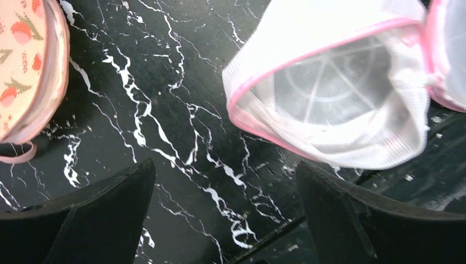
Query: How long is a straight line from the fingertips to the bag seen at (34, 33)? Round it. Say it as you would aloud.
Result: twenty-four centimetres
